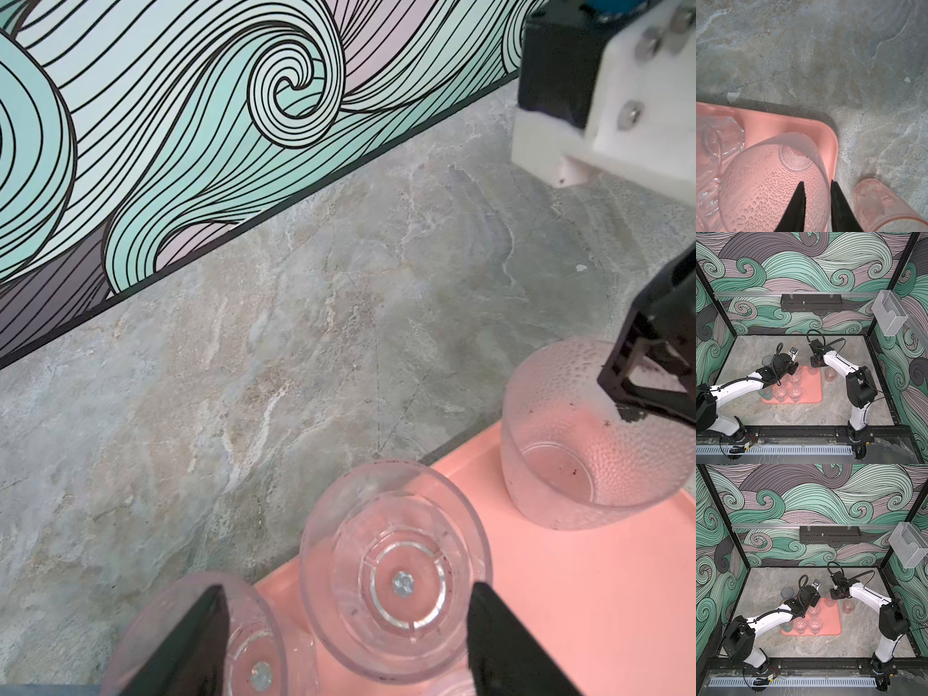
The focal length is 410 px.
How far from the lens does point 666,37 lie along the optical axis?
111 mm

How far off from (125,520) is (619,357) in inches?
13.35

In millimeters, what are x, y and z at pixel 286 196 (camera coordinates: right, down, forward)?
(-76, -171, 506)

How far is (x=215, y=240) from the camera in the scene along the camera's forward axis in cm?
49.1

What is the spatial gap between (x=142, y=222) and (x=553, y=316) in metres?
0.418

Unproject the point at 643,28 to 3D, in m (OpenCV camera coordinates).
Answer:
(0.078, -0.079, 0.112)

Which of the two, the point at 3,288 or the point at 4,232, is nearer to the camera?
the point at 4,232

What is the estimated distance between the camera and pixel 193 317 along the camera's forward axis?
410mm

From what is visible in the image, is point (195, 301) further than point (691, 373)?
Yes

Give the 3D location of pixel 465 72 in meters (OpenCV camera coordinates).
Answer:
(0.145, -0.320, 0.522)

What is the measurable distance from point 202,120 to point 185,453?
12.06 inches

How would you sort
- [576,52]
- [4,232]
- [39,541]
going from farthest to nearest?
[4,232], [39,541], [576,52]

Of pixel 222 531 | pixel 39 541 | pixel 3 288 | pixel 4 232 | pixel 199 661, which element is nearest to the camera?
pixel 199 661

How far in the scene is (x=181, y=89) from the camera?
398 millimetres

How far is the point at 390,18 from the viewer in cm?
44.8

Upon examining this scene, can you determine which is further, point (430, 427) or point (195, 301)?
point (195, 301)

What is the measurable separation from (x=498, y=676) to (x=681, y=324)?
0.107 metres

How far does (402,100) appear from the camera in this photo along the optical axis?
0.507 meters

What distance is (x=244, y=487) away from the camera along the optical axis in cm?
30.8

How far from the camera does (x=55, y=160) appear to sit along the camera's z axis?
15.06 inches

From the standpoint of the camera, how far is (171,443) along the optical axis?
13.41 inches

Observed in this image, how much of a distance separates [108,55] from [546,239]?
1.336 feet

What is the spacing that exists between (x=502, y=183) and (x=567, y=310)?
0.157m
